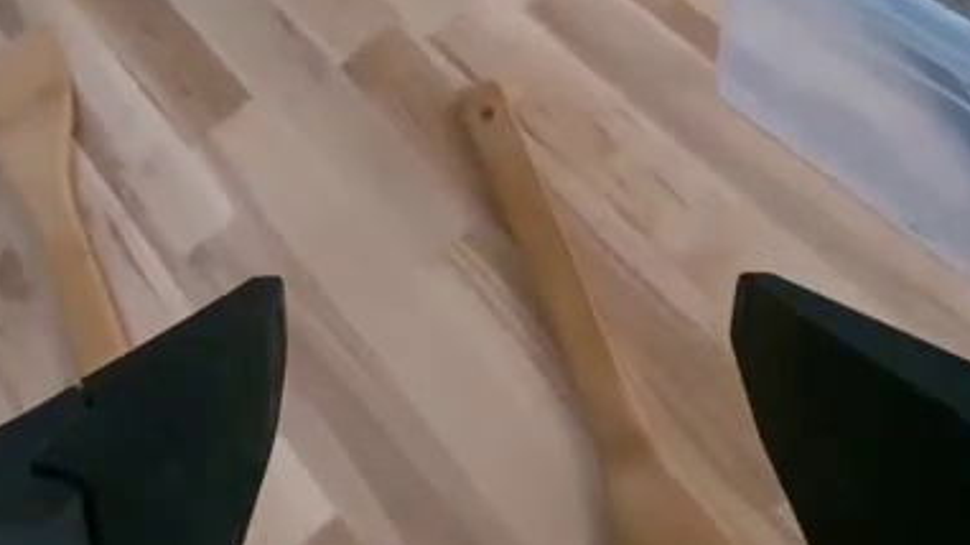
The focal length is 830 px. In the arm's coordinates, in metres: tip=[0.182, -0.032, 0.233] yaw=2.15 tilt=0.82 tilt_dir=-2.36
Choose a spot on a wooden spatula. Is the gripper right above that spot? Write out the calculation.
Wooden spatula: at (19, 95)
Where the gripper would land: (606, 469)
Offset right in the image ≈ -0.314 m
Offset up in the image ≈ 0.205 m
Image right, in the arm's axes = (cos(yaw), sin(yaw)) = (cos(2.15), sin(2.15)) = (-0.547, 0.837)
Image up, in the arm's axes = (-sin(yaw), cos(yaw)) = (-0.837, -0.547)
Move = offset right × image right + offset up × image up = -0.314 × (-0.547, 0.837) + 0.205 × (-0.837, -0.547) = (0.000, -0.375) m
Target = tip + move = (0.182, -0.032) + (0.000, -0.375) = (0.182, -0.407) m
Distance to move = √(0.000² + (-0.375)²) = 0.375 m
Lined up (within 0.02 m)? 0.375 ≥ 0.02, so no
